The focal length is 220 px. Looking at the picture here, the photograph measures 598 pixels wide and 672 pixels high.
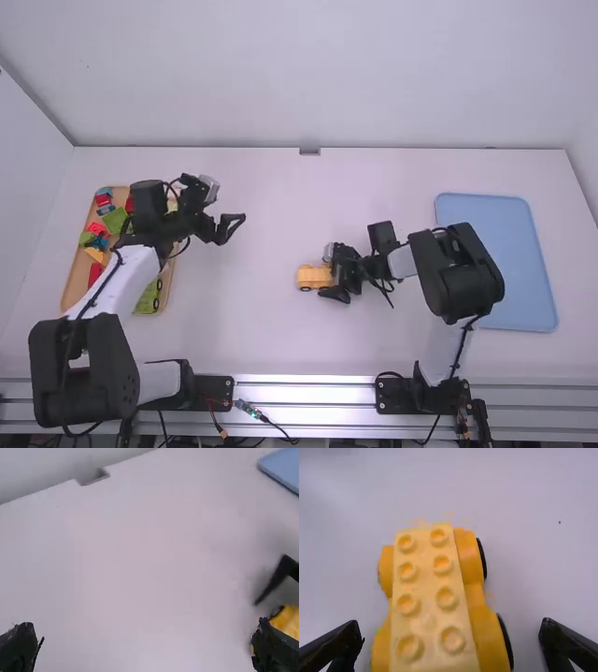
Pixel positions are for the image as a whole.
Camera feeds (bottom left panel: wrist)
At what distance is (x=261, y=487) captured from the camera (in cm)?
50.2

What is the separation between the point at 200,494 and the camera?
0.45 m

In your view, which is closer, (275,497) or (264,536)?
(264,536)

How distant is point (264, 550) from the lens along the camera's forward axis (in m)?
0.39

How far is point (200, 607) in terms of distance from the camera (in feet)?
1.01

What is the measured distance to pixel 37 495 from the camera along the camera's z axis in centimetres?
38.0

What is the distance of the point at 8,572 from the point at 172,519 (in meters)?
0.27

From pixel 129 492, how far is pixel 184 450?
22.7 cm

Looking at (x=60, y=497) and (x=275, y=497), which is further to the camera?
(x=275, y=497)

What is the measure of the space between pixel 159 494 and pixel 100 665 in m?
0.32

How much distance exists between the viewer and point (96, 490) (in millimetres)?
410

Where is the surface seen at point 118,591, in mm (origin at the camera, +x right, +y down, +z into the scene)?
(-42, 43, 303)

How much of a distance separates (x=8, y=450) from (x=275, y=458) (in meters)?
0.61

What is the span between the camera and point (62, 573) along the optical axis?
30.4 cm

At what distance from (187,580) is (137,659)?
133 millimetres

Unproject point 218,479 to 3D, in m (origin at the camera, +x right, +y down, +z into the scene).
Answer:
(0.153, -0.180, 0.494)

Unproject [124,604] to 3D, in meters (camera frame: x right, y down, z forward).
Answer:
(-0.034, 0.058, 0.293)

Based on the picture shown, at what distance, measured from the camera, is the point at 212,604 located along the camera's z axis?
1.033ft

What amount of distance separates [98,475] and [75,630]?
310 millimetres

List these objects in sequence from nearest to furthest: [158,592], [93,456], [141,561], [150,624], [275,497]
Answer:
[150,624], [158,592], [141,561], [93,456], [275,497]

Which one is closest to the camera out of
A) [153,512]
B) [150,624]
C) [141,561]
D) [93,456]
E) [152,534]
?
[150,624]

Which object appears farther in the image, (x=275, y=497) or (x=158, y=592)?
(x=275, y=497)

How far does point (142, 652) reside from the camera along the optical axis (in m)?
0.26
